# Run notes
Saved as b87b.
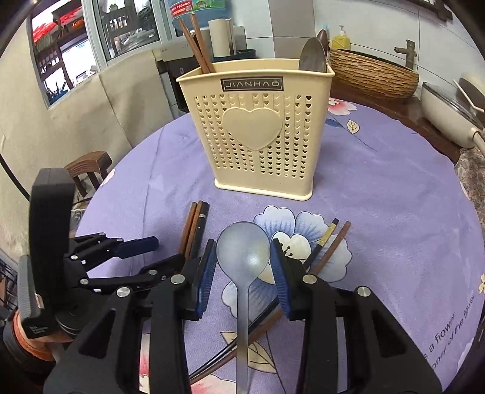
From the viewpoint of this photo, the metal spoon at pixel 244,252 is one hundred twenty-one millimetres away.
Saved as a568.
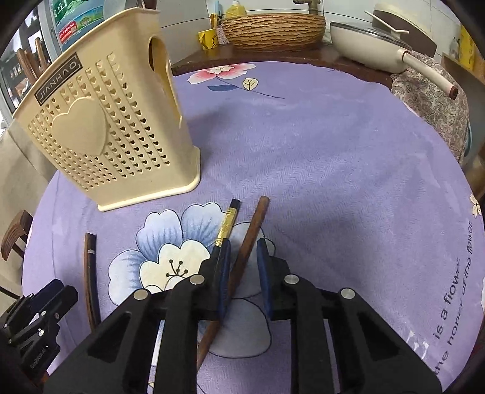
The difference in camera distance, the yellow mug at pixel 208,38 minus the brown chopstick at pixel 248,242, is five hundred three millimetres.
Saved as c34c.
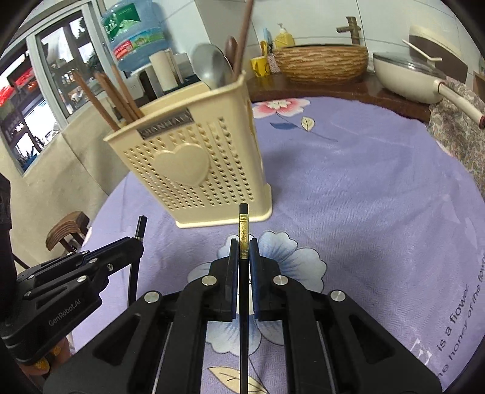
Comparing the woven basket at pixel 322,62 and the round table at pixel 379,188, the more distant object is the woven basket.
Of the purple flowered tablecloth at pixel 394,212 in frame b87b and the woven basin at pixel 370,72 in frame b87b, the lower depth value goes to the purple flowered tablecloth.
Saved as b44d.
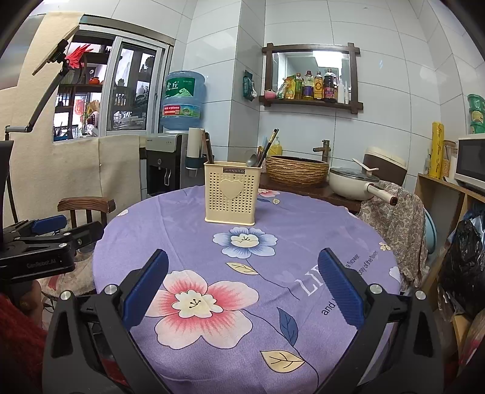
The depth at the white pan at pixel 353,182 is seven hundred forty-three millimetres.
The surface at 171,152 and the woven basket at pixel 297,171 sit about six hundred ninety-two millimetres from each other.
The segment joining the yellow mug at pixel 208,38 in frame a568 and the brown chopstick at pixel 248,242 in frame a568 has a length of nine hundred thirty-five millimetres.
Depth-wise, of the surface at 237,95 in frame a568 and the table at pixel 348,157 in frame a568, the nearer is the table at pixel 348,157 in frame a568.
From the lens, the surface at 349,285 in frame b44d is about seventy-two millimetres away.
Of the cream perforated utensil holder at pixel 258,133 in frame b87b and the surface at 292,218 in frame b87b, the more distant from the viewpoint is the surface at 292,218 in frame b87b.
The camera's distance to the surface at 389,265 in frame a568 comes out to ninety-six millimetres.
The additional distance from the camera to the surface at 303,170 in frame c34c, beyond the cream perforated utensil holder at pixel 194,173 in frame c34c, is eighty-four millimetres.
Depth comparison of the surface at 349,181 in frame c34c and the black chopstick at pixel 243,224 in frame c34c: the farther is the surface at 349,181 in frame c34c.
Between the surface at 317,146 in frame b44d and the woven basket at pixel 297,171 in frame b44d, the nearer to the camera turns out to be the woven basket at pixel 297,171 in frame b44d.
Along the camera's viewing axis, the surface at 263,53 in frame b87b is six hundred fifty millimetres out.
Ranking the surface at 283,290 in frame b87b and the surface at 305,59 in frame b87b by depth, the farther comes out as the surface at 305,59 in frame b87b.
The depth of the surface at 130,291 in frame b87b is sixty-two millimetres.
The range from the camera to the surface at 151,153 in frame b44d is one thousand seventy-five millimetres.
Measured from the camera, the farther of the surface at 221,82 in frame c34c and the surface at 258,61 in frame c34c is the surface at 258,61 in frame c34c.
